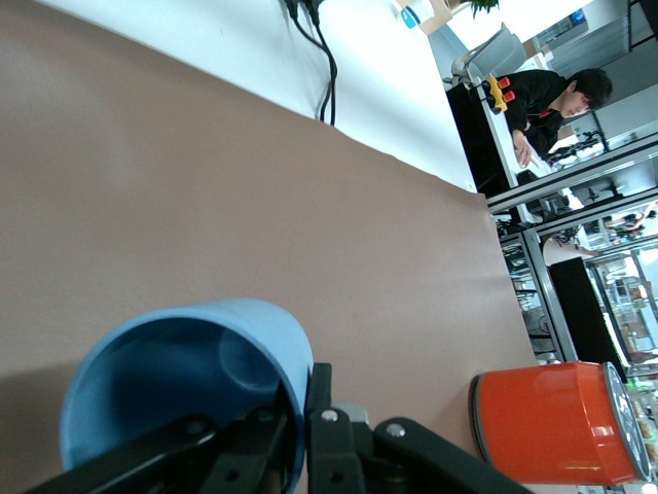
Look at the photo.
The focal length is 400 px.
**Question:** What's the depth of the spot at pixel (159, 407) in this frame? (Unit: inches) Number only.
**Answer:** 6.4

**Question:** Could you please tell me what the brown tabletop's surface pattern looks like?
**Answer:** Plain, with no bold pattern

**Question:** Can you tell me whether the spot at pixel (491, 108) or the cup at (189, 386) is closer to the camera?
**Answer:** cup at (189, 386)

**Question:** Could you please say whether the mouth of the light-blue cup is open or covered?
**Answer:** The mouth of the light-blue cup is open.

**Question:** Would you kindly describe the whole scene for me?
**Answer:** A brown tabletop fills much of the view, with a light-blue cup by the black gripper and a red-orange cylindrical object with a silvery rim on the right. Beyond the table, a dark-haired person in dark clothing is at a white desk in what looks like a lab or office. The picture appears tilted sideways, and black cables run across a white surface at the top.

